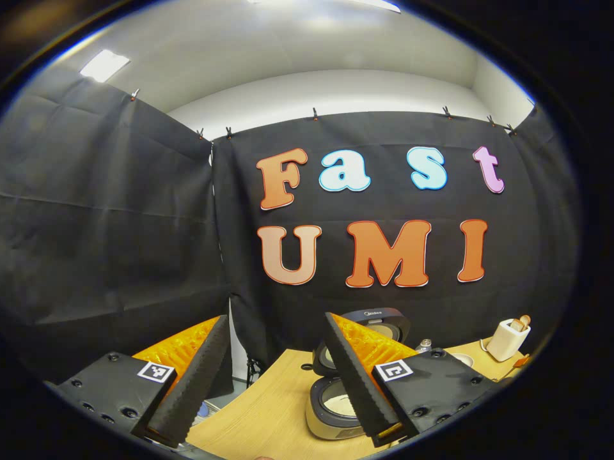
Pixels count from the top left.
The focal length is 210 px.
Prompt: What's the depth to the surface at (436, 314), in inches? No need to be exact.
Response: 27

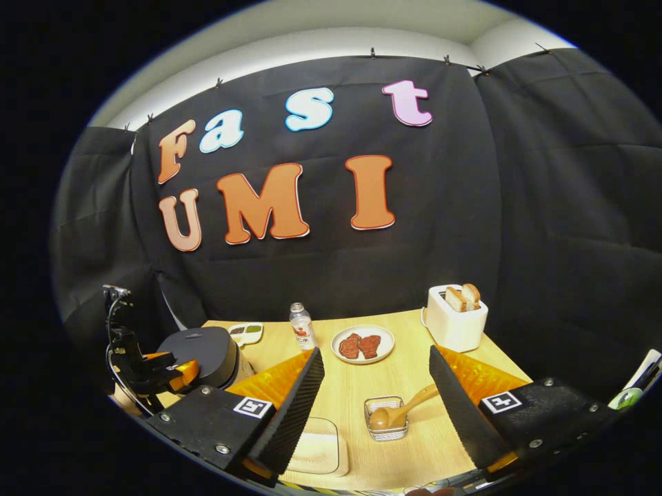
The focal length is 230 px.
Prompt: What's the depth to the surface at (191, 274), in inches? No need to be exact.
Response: 36

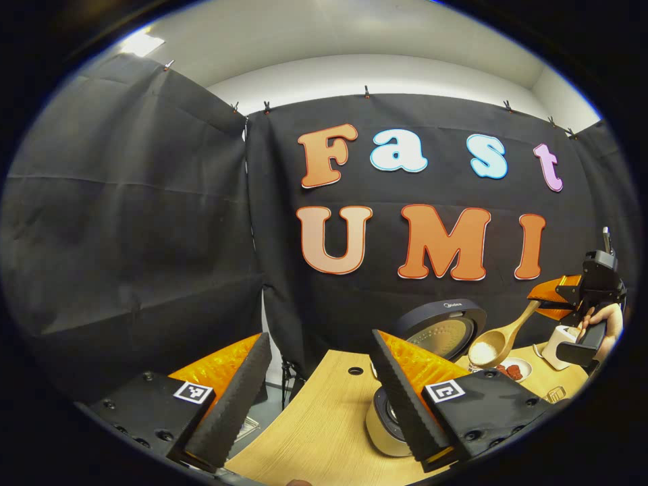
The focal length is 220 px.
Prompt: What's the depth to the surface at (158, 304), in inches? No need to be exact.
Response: 18

